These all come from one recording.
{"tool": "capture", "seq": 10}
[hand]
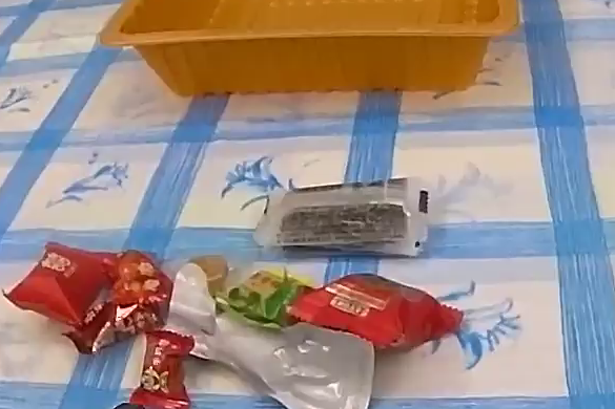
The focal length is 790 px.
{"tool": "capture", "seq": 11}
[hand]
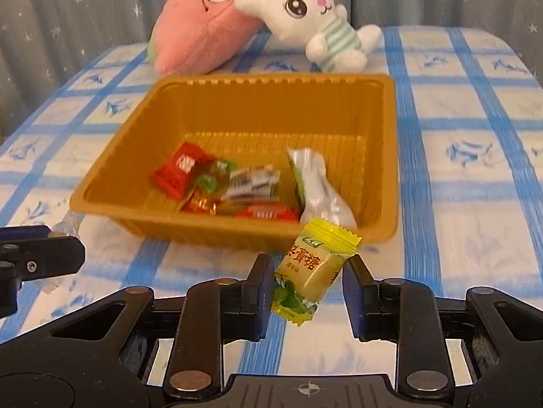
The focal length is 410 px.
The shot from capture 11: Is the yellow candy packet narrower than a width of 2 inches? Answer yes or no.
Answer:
yes
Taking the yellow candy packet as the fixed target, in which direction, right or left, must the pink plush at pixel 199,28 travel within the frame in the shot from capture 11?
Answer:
right
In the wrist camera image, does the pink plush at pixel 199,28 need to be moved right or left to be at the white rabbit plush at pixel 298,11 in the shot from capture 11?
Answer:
right
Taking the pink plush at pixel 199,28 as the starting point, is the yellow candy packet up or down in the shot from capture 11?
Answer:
down
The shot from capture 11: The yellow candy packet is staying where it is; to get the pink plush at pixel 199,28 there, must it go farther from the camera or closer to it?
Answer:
closer
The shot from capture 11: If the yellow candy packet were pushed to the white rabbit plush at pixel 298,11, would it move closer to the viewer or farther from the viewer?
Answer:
farther
